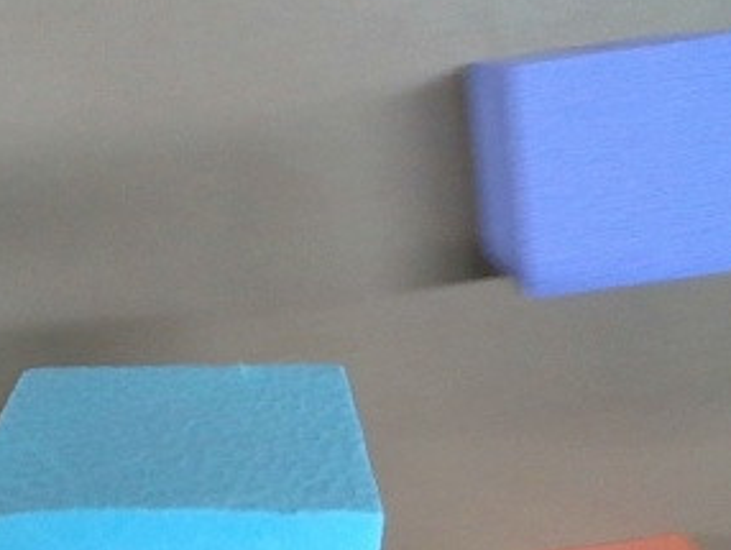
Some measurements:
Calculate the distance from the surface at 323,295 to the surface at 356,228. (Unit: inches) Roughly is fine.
1

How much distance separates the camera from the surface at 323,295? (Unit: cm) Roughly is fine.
32

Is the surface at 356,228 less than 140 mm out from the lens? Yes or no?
no

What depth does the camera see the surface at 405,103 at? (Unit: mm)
309

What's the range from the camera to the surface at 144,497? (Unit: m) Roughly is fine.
0.13

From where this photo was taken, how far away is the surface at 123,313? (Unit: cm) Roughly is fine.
32

